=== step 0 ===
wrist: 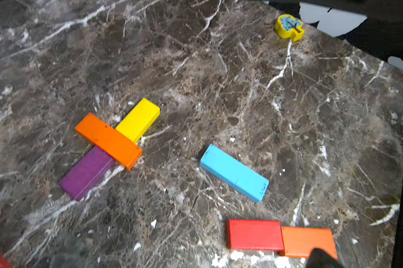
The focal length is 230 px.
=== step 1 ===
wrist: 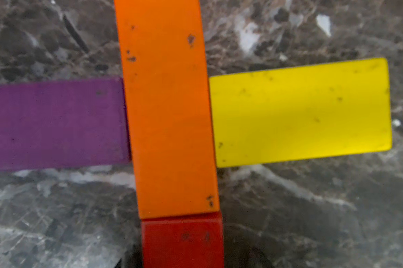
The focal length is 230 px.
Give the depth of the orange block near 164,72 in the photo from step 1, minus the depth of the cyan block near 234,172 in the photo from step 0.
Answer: -21.3cm
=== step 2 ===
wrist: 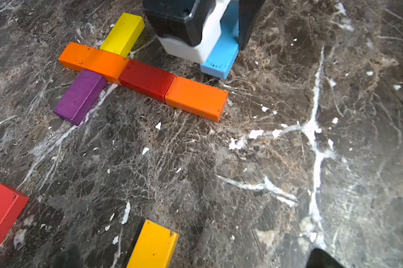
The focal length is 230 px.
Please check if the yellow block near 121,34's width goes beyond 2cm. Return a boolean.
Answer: True
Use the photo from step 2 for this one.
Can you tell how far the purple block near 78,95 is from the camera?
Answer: About 25.5cm
